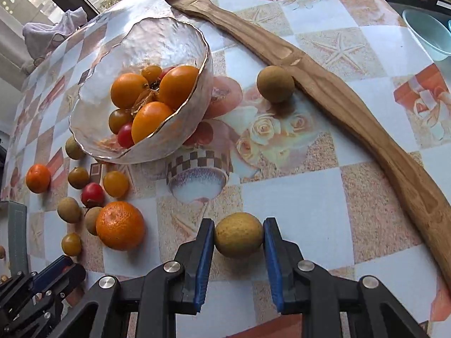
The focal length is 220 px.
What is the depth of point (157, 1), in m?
0.24
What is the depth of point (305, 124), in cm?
14.5
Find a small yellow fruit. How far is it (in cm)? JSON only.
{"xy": [239, 231], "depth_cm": 10.9}
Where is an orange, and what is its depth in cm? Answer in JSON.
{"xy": [121, 230], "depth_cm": 12.9}
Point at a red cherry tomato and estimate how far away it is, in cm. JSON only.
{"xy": [93, 194], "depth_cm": 15.8}
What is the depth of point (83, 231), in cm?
17.3
